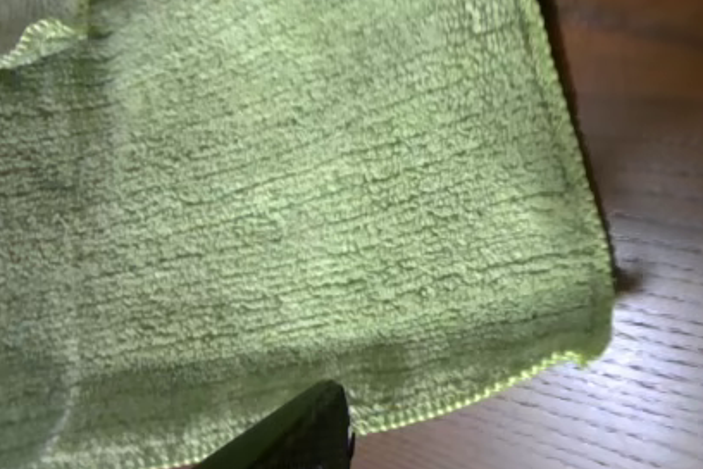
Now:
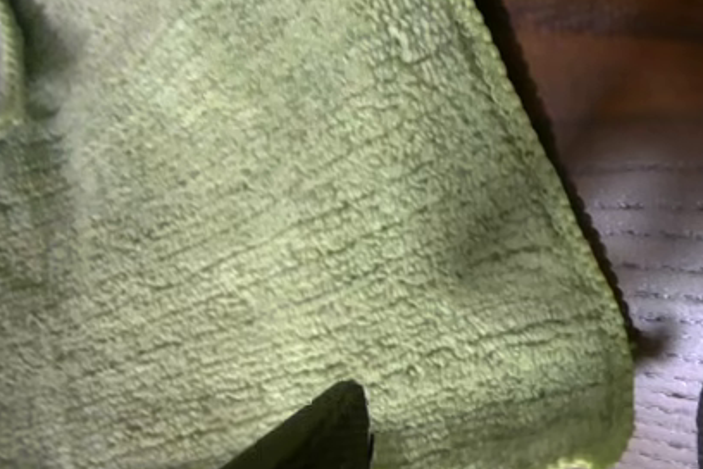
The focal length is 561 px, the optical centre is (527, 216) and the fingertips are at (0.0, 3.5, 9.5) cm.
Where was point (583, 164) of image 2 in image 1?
[596, 130]
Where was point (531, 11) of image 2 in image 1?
[576, 10]
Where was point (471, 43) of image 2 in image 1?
[527, 26]
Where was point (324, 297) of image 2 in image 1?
[360, 219]
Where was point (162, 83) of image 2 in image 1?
[231, 23]
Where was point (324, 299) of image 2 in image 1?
[360, 220]
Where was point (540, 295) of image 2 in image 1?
[546, 233]
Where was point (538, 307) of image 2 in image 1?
[543, 243]
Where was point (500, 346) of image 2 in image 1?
[505, 274]
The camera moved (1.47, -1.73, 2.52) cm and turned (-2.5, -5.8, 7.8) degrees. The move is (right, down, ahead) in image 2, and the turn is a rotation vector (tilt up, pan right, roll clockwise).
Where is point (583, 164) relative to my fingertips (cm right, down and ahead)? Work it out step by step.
Same point in image 1: (596, 130)
Lens distortion: small
Corrected for the turn = (596, 130) rotated by (2.5, 5.8, -7.8) degrees = (641, 90)
Parallax in y = 90 − 164 = -74 px
Pixels from centre = 90 − 216 = -126 px
Depth = (focal length × move down − pixels from centre × move ahead) ÷ parallax = (561 × (-1.73) − (-126) × 2.52) ÷ (-74) = (-970.53 − (-317.52)) ÷ (-74) = -653.01 ÷ (-74) = 8.8 cm
Right of the camera = (x − centre x) × depth ÷ focal length = (583 − 527) × 8.8 ÷ 561 = 0.9 cm
Down from the camera = (y − centre y) × depth ÷ focal length = (164 − 216) × 8.8 ÷ 561 = -0.8 cm
Offset = (right, down, depth) − fingertips = (0.9, -0.8, 8.8) − (0.0, 3.5, 9.5) = (0.9, -4.3, -0.7) cm
Between the fingers? no
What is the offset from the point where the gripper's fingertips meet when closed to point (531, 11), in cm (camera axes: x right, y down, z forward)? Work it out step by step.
Same point in image 1: (576, 10)
Lens distortion: small
Corrected for the turn = (576, 10) rotated by (2.5, 5.8, -7.8) degrees = (604, -30)
Parallax in x = 604 − 531 = 73 px
Pixels from centre = 604 − 527 = 77 px
Depth = (focal length × move right − pixels from centre × move ahead) ÷ parallax = (561 × 1.47 − 77 × 2.52) ÷ 73 = (824.67 − 194.04) ÷ 73 = 630.63 ÷ 73 = 8.6 cm
Right of the camera = (x − centre x) × depth ÷ focal length = (531 − 527) × 8.6 ÷ 561 = 0.1 cm
Down from the camera = (y − centre y) × depth ÷ focal length = (11 − 216) × 8.6 ÷ 561 = -3.1 cm
Offset = (right, down, depth) − fingertips = (0.1, -3.1, 8.6) − (0.0, 3.5, 9.5) = (0.1, -6.6, -0.9) cm
Between the fingers? no
